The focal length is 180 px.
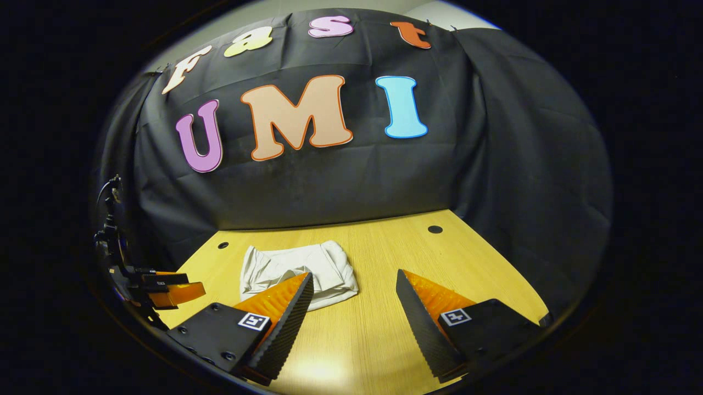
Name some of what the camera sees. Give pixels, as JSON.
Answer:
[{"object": "trousers", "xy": [296, 269]}]

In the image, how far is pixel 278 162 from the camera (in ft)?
1.82

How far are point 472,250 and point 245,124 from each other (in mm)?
866

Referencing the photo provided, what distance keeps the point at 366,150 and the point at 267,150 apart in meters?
0.34

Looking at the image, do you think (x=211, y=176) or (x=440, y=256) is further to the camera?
(x=211, y=176)

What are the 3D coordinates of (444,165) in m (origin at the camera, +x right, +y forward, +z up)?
(0.356, 0.594, 0.161)

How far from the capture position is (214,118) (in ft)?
1.33

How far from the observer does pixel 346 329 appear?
262 mm

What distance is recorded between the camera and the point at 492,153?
1.797 feet

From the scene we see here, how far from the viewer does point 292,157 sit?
21.78 inches

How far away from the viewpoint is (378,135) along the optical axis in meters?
0.55

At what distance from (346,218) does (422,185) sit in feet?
1.05

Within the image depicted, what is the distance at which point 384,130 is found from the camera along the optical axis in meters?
0.54

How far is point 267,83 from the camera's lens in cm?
41.8

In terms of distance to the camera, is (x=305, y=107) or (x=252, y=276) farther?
(x=305, y=107)

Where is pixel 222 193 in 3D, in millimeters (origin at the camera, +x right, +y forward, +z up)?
(-523, 575, 42)

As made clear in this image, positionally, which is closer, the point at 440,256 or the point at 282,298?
the point at 282,298

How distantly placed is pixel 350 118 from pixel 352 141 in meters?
0.09
